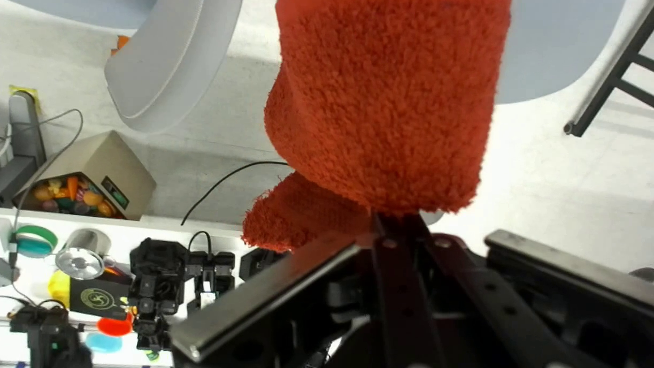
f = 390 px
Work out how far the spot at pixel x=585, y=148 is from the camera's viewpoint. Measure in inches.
about 61.7 inches
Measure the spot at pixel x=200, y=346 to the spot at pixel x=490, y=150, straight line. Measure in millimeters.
about 1601 millimeters
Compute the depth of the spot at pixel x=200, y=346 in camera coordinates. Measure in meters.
about 0.082 meters
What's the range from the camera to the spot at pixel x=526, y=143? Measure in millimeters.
about 1527 millimeters
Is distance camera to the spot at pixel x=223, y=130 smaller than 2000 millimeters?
yes
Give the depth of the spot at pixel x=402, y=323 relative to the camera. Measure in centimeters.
about 8.2 centimeters
